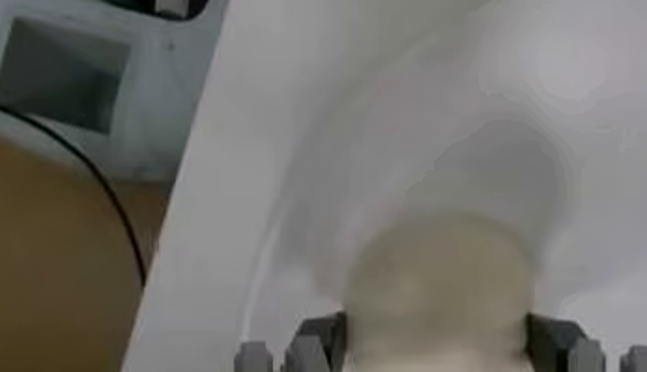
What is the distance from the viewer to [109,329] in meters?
1.06

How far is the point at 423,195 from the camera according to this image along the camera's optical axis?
24.8cm

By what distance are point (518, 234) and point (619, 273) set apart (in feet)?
0.14

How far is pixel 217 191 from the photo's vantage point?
272 millimetres

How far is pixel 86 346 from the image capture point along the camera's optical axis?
1.07 m

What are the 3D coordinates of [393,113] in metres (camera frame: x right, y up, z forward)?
(0.029, 0.029, 0.244)

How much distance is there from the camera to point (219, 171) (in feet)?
0.90

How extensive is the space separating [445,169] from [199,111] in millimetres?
111

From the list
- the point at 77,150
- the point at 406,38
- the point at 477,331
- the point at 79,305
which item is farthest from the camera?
the point at 79,305

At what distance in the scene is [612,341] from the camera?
23.3 cm

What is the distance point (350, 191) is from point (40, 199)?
3.239ft

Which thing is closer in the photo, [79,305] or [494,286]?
[494,286]

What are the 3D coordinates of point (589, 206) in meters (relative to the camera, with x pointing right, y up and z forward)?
(0.110, -0.008, 0.240)

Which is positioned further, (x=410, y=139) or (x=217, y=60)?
(x=217, y=60)

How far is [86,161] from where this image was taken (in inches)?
30.26

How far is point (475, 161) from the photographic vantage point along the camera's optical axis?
24.6 centimetres

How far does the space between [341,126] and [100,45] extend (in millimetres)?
688

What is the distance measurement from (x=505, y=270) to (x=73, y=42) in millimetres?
767

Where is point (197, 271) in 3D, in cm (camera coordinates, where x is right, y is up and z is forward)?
(-5.2, -3.6, 26.9)

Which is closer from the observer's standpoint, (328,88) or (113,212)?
(328,88)

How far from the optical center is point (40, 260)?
1096mm

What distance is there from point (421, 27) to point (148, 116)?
0.63 m

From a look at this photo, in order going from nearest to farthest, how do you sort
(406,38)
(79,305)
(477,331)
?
(477,331)
(406,38)
(79,305)
